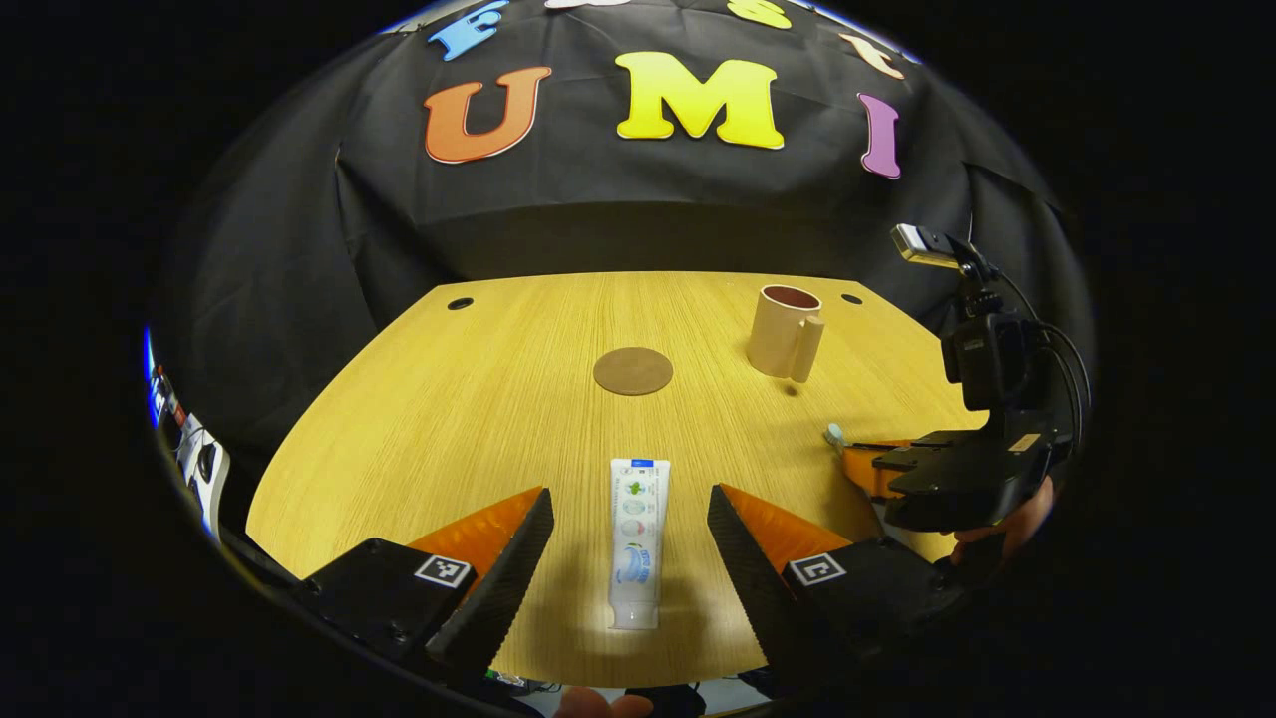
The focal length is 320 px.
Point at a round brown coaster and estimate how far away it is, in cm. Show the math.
Position in the image: (631, 370)
Edges: (593, 370), (672, 370)
Apparent size = 672 - 593 = 79 px
Actual size ≈ 8.5 cm
Depth = focal length × actual size / apparent size = 320 × 8.5 / 79 = 34.4 cm
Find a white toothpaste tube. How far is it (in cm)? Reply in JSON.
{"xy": [640, 475], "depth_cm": 21.2}
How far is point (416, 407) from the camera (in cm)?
27.8
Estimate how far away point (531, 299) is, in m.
0.505
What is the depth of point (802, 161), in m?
0.474
